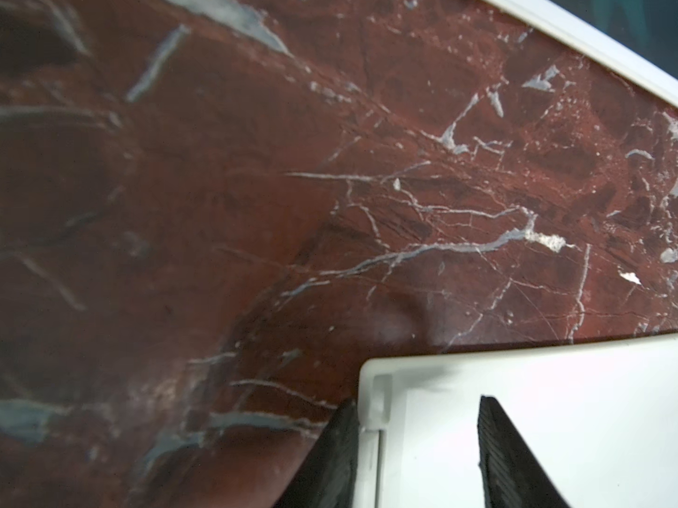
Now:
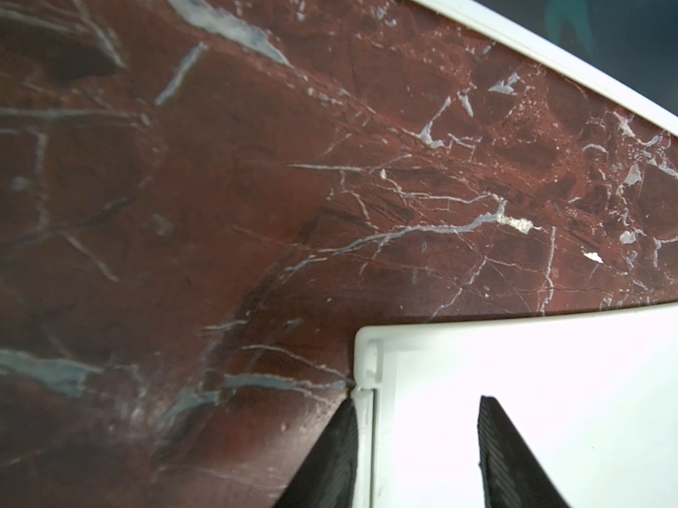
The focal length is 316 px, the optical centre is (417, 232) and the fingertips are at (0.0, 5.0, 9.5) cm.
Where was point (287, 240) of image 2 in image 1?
[283, 261]
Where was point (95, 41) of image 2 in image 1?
[51, 22]
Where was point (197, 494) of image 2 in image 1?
out of view
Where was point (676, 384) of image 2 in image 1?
out of view
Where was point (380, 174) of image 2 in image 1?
[393, 184]
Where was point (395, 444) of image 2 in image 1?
[402, 488]
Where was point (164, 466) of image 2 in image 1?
out of view
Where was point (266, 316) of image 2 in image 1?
[258, 347]
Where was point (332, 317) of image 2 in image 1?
[334, 348]
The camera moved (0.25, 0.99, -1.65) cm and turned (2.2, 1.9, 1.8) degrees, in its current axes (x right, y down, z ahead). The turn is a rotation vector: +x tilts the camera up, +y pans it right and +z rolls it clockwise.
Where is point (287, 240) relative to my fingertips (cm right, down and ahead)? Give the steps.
In image 1: (283, 261)
Lens distortion: small
Without the rotation = (283, 261) rotated by (-2.2, -1.9, -1.8) degrees = (271, 278)
Disparity in y = 278 - 240 = 38 px
Pixels from centre = 278 - 232 = 46 px
Depth = (focal length · move down - pixels from centre · move ahead) / disparity = (316 · 0.99 - 46 · (-1.65)) / 38 = (312.84 - (-75.9)) / 38 = 388.74 / 38 = 10.2 cm
Right of the camera = (x - centre x) · depth / focal length = (287 - 417) · 10.2 / 316 = -4.2 cm
Down from the camera = (y - centre y) · depth / focal length = (240 - 232) · 10.2 / 316 = 0.3 cm
From the fingertips = (right, down, depth) - fingertips = (-4.2, 0.3, 10.2) - (0.0, 5.0, 9.5) = (-4.2, -4.7, 0.7) cm
Between the fingers? no
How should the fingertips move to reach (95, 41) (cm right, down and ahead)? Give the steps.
In image 1: (51, 22)
Lens distortion: small
Without the rotation = (51, 22) rotated by (-2.2, -1.9, -1.8) degrees = (28, 43)
Disparity in x = 28 - 95 = -67 px
Pixels from centre = 28 - 417 = -389 px
Depth = (focal length · move right - pixels from centre · move ahead) / disparity = (316 · 0.25 - (-389) · (-1.65)) / (-67) = (79 - 641.85) / (-67) = -562.85 / (-67) = 8.4 cm
Right of the camera ≈ -8.6 cm
Down from the camera ≈ -4.8 cm
From the fingertips = (right, down, depth) - fingertips = (-8.6, -4.8, 8.4) - (0.0, 5.0, 9.5) = (-8.6, -9.8, -1.1) cm
Between the fingers? no
